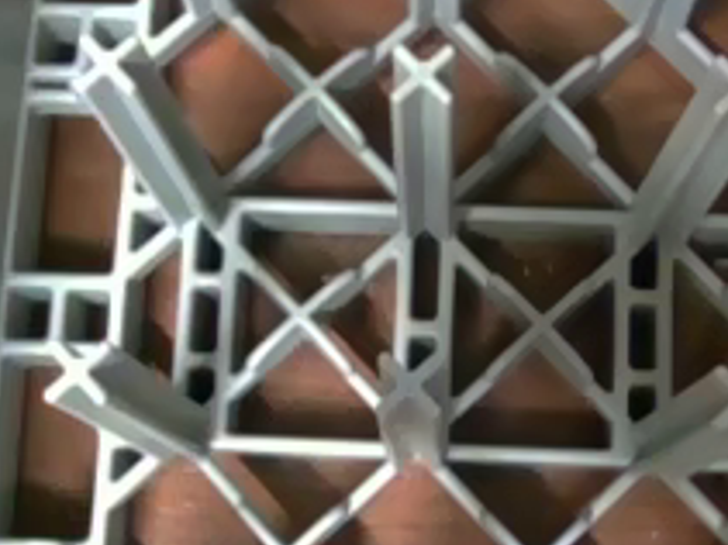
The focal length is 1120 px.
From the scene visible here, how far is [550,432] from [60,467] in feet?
0.38

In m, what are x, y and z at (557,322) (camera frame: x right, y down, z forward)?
(0.044, 0.012, 0.252)

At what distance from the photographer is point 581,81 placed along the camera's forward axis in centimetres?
27.3

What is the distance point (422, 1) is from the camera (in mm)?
268

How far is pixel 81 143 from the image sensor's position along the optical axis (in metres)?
0.28

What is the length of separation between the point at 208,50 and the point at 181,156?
6.8 centimetres

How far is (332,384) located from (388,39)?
8.8 cm

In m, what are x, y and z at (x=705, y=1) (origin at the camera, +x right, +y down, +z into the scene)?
(0.086, -0.067, 0.285)

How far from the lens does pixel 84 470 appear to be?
0.26 meters

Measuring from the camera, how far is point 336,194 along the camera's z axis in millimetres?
275

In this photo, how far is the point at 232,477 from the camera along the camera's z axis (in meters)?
0.26

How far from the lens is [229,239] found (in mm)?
264

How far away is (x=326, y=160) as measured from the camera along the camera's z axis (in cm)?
27.7

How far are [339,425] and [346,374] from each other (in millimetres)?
14

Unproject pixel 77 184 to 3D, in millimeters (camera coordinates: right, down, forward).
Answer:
(-69, -21, 280)

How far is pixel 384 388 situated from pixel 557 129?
0.261 ft

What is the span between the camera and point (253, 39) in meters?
0.28
